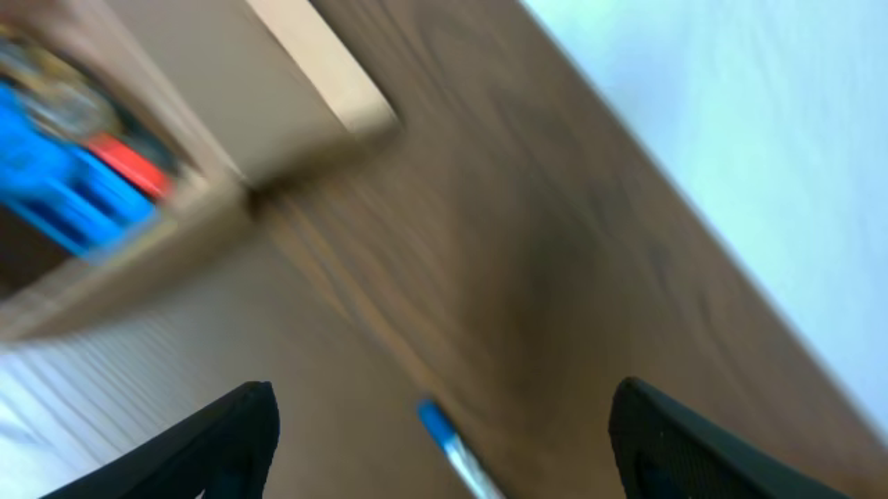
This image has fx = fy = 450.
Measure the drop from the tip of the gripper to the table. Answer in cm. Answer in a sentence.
I'd estimate 26.2 centimetres.
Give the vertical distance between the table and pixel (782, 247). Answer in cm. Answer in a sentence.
Its height is 4.9 centimetres.
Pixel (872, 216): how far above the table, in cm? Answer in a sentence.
Its height is 13.1 centimetres.
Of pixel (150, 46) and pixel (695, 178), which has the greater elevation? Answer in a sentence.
Pixel (150, 46) is higher.
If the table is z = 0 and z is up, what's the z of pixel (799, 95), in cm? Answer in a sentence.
Its height is 14.1 centimetres.
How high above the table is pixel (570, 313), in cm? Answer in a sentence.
It's 0.0 centimetres up.
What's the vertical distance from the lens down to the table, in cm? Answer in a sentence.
The camera is at 35.5 centimetres.
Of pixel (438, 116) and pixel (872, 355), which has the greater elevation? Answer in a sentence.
It's pixel (872, 355).
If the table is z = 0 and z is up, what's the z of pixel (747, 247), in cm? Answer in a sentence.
Its height is 1.7 centimetres.
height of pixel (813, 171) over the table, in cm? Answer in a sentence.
It's 11.6 centimetres up.
